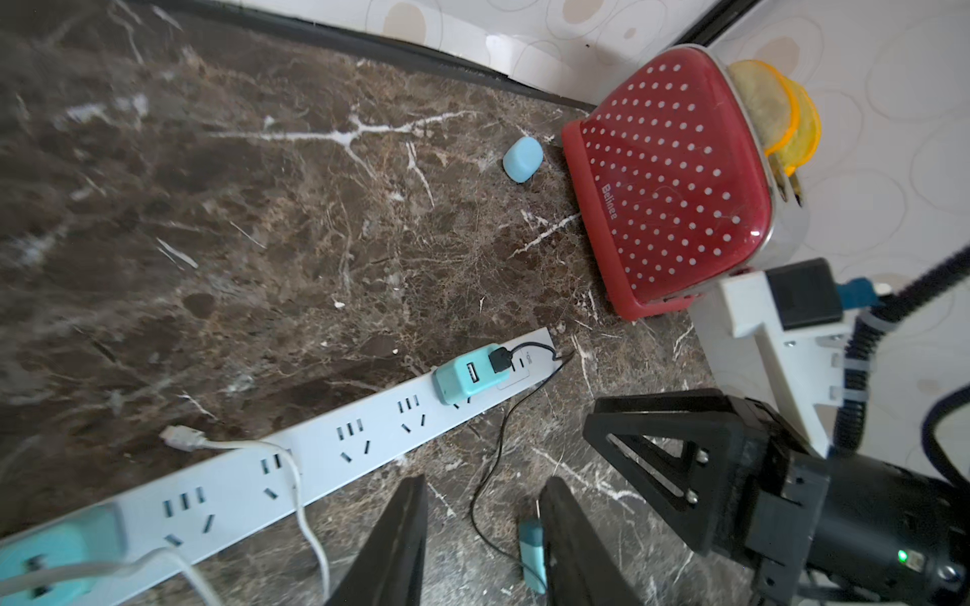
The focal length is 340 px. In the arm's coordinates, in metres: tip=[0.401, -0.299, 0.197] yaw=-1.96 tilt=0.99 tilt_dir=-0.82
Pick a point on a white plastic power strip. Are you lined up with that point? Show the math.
White plastic power strip: at (217, 501)
Spot straight below the gripper: (351, 471)
Offset right in the picture ≈ -0.066 m
Offset up in the picture ≈ -0.012 m
Picture right, in the arm's axes = (cos(yaw), sin(yaw)) = (cos(-1.96), sin(-1.96)) = (-0.379, -0.925)
Picture up, in the arm's axes = (-sin(yaw), cos(yaw)) = (0.925, -0.379)
Move = offset right · picture right + offset up · picture up = -0.066 · (-0.379, -0.925) + (-0.012) · (0.925, -0.379) = (0.014, 0.066) m
Target = tip + move = (0.401, -0.299) + (0.014, 0.066) = (0.415, -0.233) m
Length of the move = √(0.014² + 0.066²) = 0.067 m
Lined up (within 0.02 m)? 0.067 ≥ 0.02, so no
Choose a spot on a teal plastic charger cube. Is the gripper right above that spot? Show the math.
Teal plastic charger cube: at (523, 156)
Spot straight below the gripper: (351, 471)
Offset right in the picture ≈ 0.152 m
Offset up in the picture ≈ 0.316 m
Picture right, in the arm's axes = (cos(yaw), sin(yaw)) = (cos(-1.96), sin(-1.96)) = (-0.379, -0.925)
Picture up, in the arm's axes = (-sin(yaw), cos(yaw)) = (0.925, -0.379)
Move = offset right · picture right + offset up · picture up = 0.152 · (-0.379, -0.925) + 0.316 · (0.925, -0.379) = (0.235, -0.260) m
Target = tip + move = (0.401, -0.299) + (0.235, -0.260) = (0.636, -0.559) m
Length of the move = √(0.235² + (-0.260)²) = 0.350 m
Lined up (within 0.02 m)? 0.350 ≥ 0.02, so no
